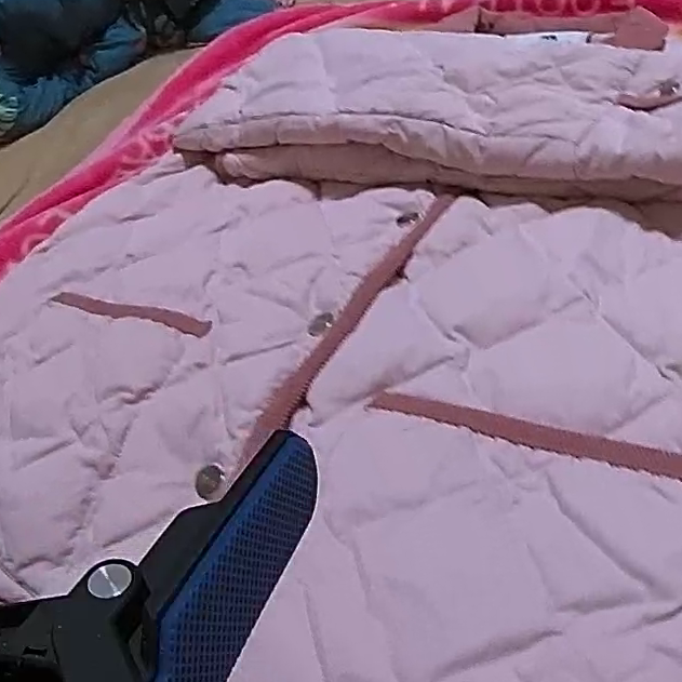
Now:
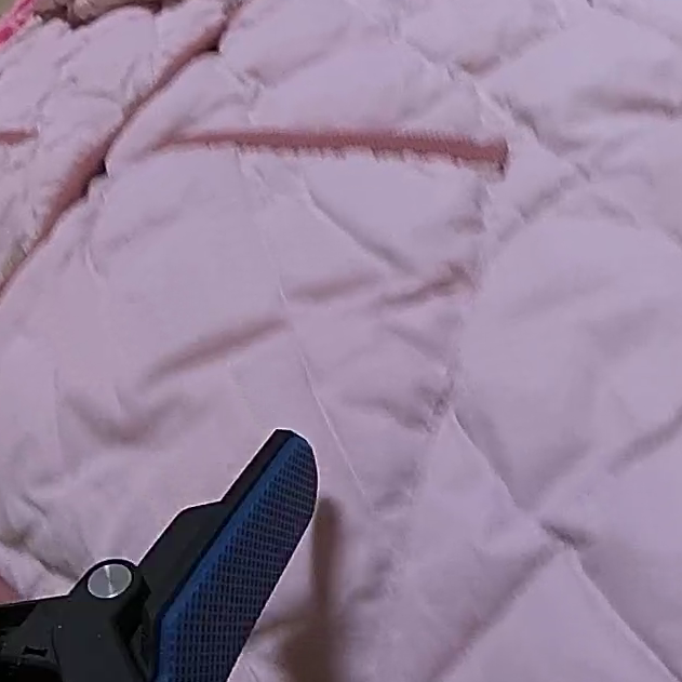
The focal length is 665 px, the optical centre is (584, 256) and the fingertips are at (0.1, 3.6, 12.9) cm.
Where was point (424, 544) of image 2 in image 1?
out of view
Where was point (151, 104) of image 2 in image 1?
[350, 337]
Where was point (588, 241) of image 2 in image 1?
out of view
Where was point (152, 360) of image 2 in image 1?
[443, 658]
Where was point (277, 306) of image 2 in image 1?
[550, 616]
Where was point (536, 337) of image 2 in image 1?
out of view
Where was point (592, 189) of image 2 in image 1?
out of view
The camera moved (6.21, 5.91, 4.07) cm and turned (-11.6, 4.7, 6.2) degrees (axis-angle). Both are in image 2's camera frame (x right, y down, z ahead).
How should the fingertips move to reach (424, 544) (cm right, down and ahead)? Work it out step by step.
In image 1: out of view, so can't triangulate
Estimated depth ≈ 11.8 cm
Right of the camera ≈ -3.1 cm
Down from the camera ≈ 5.6 cm
Offset = (right, down, depth) - fingertips = (-3.1, 5.6, 11.8) - (0.1, 3.6, 12.9) = (-3.2, 2.0, -1.1) cm
Between the fingers? maybe
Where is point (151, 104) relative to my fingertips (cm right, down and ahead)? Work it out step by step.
In image 1: (350, 337)
Lens distortion: too large to triangulate
Estimated depth ≈ 24.4 cm
Right of the camera ≈ -19.2 cm
Down from the camera ≈ -6.7 cm
Offset = (right, down, depth) - fingertips = (-19.2, -6.7, 24.4) - (0.1, 3.6, 12.9) = (-19.3, -10.3, 11.5) cm
Between the fingers? no
